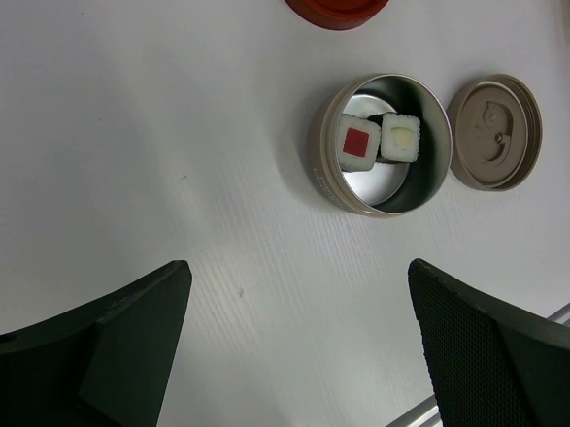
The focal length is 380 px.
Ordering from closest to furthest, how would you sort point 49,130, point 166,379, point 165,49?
point 166,379
point 49,130
point 165,49

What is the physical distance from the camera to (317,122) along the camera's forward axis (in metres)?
0.307

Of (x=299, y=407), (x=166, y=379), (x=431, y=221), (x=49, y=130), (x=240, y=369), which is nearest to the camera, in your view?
(x=166, y=379)

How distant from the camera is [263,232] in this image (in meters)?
0.317

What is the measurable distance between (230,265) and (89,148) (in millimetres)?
134

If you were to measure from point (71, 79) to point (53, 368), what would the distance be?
0.253 m

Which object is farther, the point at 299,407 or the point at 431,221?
the point at 431,221

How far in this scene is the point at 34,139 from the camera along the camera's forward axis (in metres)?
0.259

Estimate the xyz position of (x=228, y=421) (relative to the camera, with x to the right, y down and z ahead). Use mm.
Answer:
(-48, 176, 316)

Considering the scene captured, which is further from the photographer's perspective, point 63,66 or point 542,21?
point 542,21

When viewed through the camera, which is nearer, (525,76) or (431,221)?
(431,221)

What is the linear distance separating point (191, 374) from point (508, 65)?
1.414ft

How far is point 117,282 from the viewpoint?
281 millimetres

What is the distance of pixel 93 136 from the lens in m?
0.271

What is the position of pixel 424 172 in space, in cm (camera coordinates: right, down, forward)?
(12.4, -3.6, 33.3)

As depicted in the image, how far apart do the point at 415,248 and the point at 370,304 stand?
0.071m

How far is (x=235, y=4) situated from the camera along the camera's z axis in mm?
298

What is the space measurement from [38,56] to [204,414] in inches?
11.56

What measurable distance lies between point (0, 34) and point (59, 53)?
34mm

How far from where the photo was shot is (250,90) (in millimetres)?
306

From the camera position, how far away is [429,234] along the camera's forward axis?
14.73 inches

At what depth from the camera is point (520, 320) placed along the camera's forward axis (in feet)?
0.274

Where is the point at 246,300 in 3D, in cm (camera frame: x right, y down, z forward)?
(-3.2, 7.2, 31.5)
